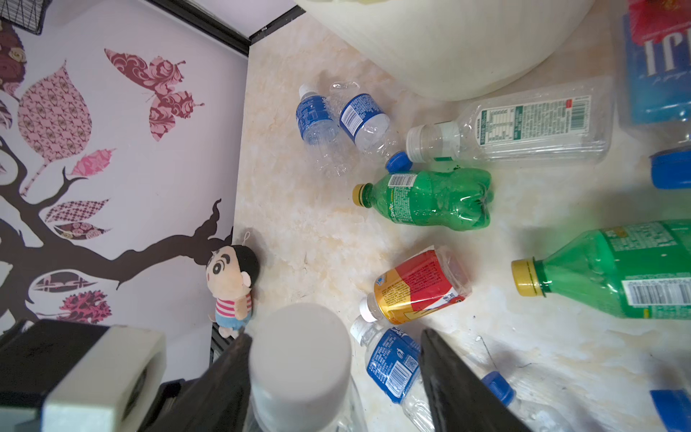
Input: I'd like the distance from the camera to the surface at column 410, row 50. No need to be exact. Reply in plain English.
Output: 19 cm.
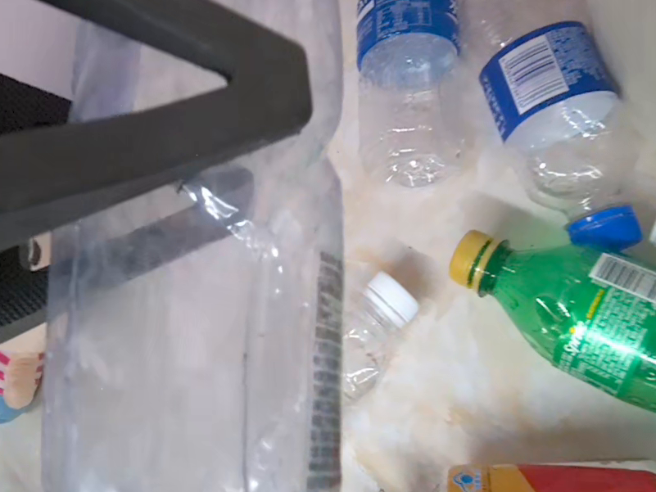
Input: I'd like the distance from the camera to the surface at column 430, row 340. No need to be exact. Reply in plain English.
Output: 35 cm.
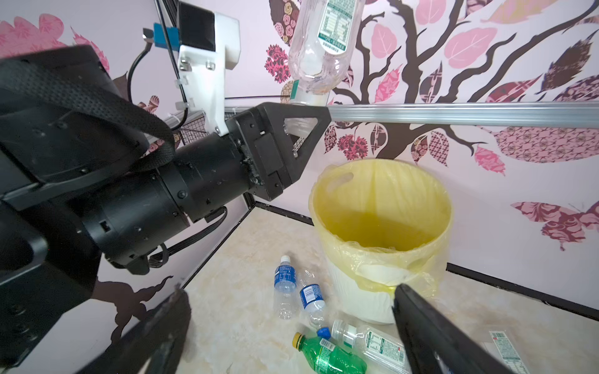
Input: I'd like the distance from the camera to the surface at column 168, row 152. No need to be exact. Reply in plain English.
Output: 14 cm.
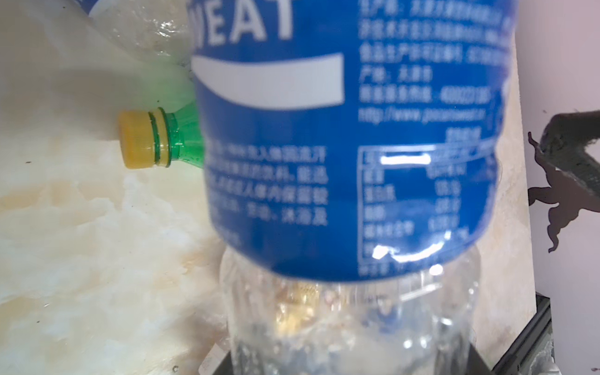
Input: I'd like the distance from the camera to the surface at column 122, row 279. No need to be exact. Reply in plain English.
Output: 21 cm.
